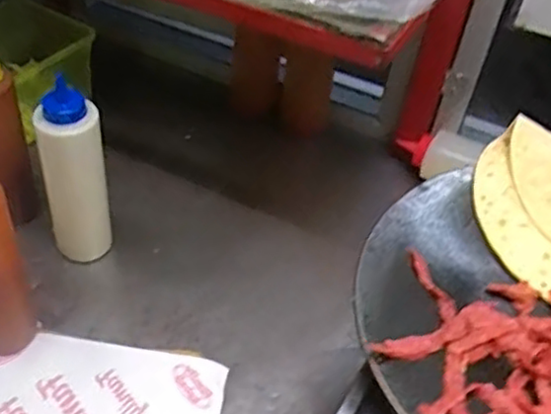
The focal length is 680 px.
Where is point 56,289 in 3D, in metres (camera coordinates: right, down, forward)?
(-0.230, 0.086, 0.695)

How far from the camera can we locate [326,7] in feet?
1.807

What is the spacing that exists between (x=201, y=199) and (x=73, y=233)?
19.1 centimetres

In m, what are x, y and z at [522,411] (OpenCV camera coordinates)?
(0.163, 0.136, 0.461)

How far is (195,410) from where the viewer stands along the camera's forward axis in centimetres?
59.8

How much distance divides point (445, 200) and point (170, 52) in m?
0.567

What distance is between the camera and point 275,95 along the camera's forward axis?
3.096ft

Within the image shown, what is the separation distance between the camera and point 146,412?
0.593 m

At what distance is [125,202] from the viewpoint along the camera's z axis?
771mm

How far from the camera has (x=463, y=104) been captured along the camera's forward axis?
33.35 inches

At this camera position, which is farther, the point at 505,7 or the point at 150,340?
the point at 505,7

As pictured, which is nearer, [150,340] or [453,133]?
[150,340]

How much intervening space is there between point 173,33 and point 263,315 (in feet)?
1.667

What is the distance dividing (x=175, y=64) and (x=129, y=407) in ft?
1.867

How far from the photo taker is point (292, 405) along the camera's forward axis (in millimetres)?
614

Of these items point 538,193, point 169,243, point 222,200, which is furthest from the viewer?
point 222,200

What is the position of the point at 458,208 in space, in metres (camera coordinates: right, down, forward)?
(0.150, 0.003, 0.590)

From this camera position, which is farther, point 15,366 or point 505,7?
point 505,7

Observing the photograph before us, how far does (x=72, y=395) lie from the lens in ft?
1.972

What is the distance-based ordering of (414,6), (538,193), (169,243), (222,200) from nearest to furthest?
(414,6) < (538,193) < (169,243) < (222,200)

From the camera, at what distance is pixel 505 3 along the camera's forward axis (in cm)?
76.7

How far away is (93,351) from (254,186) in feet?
1.312

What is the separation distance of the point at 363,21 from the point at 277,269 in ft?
0.966
